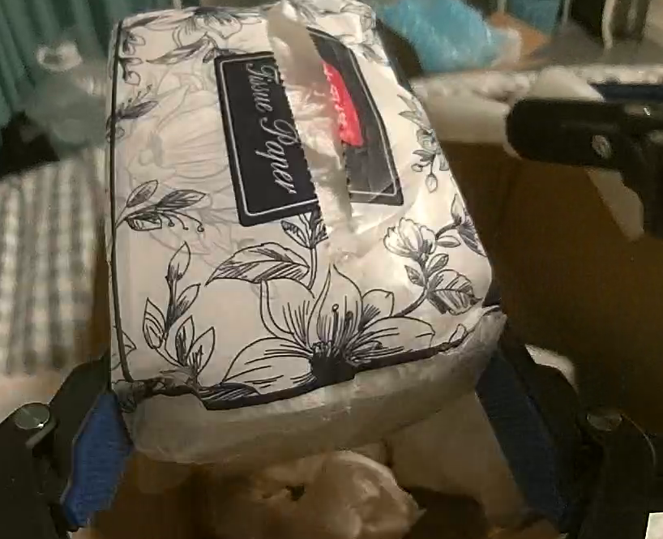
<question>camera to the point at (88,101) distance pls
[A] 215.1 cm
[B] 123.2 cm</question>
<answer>B</answer>
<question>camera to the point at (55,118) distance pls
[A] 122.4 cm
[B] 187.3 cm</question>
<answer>A</answer>
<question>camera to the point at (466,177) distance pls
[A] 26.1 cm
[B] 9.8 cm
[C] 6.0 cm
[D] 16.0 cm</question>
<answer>A</answer>
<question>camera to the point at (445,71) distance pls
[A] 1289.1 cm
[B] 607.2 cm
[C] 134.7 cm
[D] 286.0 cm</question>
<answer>C</answer>
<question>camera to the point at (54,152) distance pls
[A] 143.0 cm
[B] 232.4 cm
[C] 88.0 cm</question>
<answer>A</answer>
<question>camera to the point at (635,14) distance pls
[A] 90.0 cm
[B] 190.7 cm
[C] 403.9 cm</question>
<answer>B</answer>
